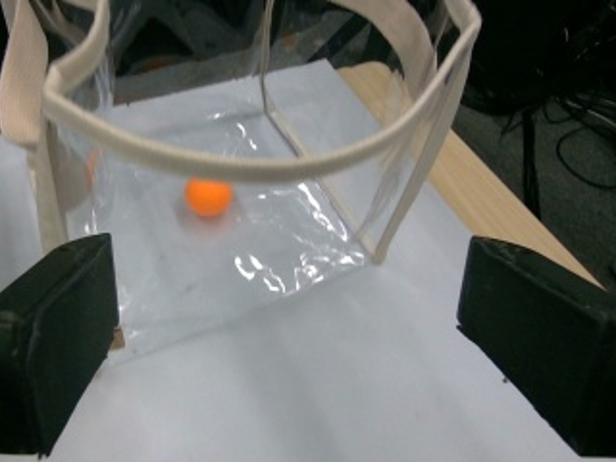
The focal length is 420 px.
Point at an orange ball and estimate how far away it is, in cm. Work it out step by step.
Pixel: (210, 195)
Endpoints: (185, 198), (231, 198)
Size in the image = 231 − 185 = 46 px
Physical size ≈ 4.1 cm
Distance = focal length × physical size ÷ size in the image = 420 × 4.1 ÷ 46 = 37.4 cm
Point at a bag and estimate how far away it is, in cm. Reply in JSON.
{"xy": [249, 112], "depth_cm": 45.0}
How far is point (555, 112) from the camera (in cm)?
150.4
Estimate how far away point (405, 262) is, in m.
0.364
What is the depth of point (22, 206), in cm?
36.2
